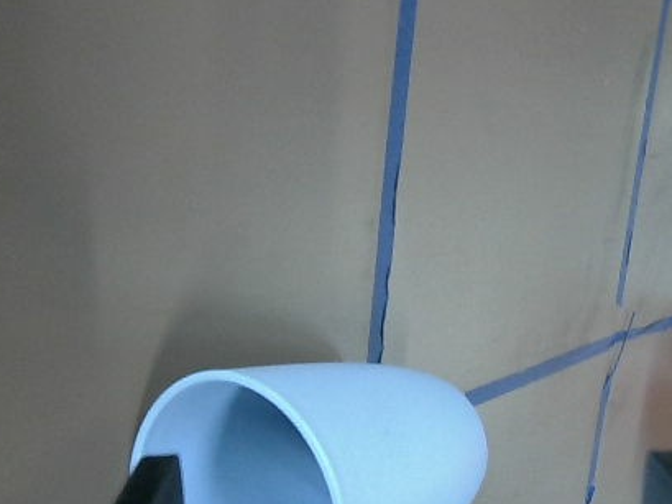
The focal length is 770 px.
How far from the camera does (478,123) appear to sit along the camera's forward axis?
329 mm

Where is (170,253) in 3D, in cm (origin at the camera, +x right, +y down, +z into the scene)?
(-4.8, 0.1, 22.5)

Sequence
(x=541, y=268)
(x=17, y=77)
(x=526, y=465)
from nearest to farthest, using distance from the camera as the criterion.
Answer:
(x=17, y=77)
(x=541, y=268)
(x=526, y=465)

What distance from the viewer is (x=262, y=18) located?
23.4 cm

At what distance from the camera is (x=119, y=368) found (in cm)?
21.9

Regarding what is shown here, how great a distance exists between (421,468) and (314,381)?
4.1 centimetres

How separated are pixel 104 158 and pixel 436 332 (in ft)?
0.58

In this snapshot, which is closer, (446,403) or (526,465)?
(446,403)

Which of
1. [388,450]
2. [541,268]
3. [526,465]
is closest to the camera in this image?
[388,450]

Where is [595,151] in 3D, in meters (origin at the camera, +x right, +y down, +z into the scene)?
(0.141, -0.054, 0.417)

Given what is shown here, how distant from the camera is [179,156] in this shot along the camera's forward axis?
0.726 ft

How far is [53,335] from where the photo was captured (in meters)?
0.20

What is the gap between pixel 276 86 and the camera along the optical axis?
0.24 metres

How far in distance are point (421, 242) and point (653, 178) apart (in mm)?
243

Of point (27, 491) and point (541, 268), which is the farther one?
point (541, 268)

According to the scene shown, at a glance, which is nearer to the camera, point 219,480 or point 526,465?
point 219,480

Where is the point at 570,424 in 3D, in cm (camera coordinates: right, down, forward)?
(14.3, 10.5, 46.1)

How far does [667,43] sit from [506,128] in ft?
0.60

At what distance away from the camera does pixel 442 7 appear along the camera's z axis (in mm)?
296

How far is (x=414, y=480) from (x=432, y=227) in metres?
0.13

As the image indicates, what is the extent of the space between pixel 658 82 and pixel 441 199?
224mm

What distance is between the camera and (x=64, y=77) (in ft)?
0.63

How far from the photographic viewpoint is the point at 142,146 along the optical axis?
0.21m
